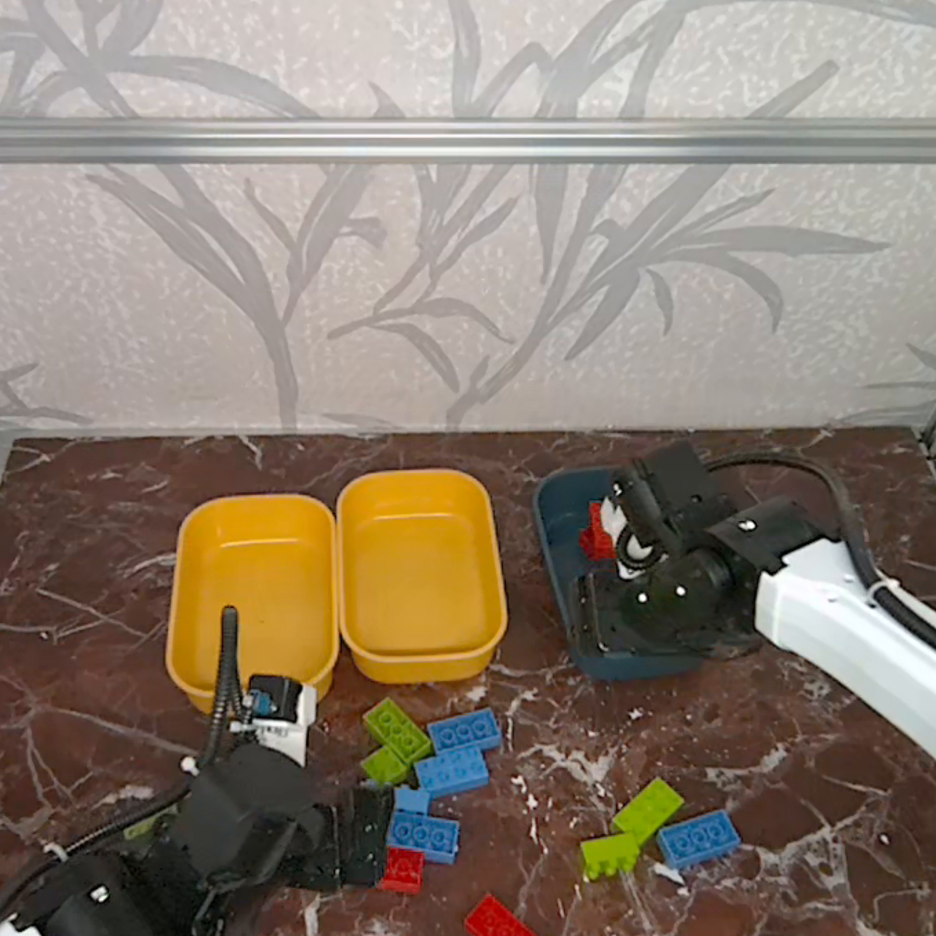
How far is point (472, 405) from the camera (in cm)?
124.6
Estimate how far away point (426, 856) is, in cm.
88.9
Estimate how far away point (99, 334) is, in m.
1.16
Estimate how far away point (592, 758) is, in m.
0.97
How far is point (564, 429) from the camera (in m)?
1.25
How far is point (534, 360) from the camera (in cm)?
119.3
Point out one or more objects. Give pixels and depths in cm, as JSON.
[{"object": "blue lego", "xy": [696, 838], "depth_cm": 89.4}, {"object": "blue lego", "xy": [468, 731], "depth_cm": 95.6}, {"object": "blue lego", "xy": [448, 769], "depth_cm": 93.9}]
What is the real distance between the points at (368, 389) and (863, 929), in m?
0.76
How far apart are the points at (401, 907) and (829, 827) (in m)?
0.39
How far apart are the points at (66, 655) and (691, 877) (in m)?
0.64
